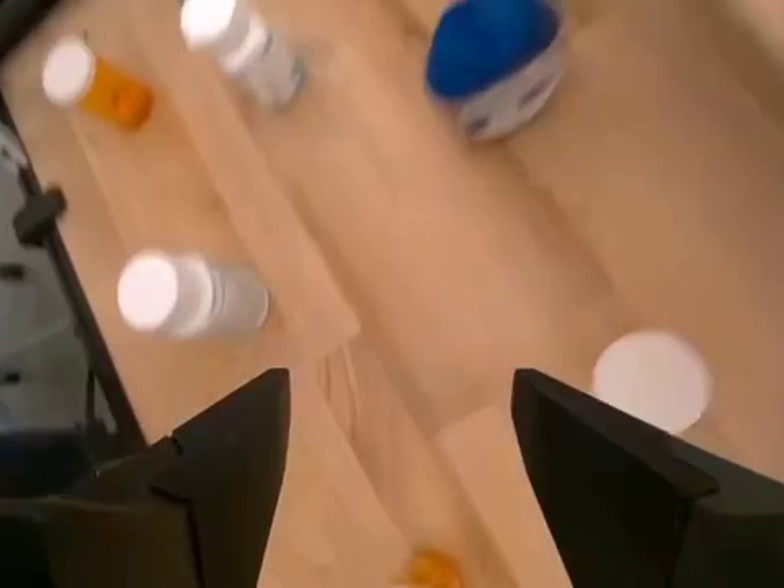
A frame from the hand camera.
1. The blue bottle - up or down from the tool axis in the wrist image?
Up in the wrist-cam view.
2. How far from the camera would you say the white cap is? Report lengths in inches.
The white cap sits about 8.8 inches away.
3. Sideways distance, fingertips to the white cap? Report lengths in inches.
Maybe 4.5 inches right.
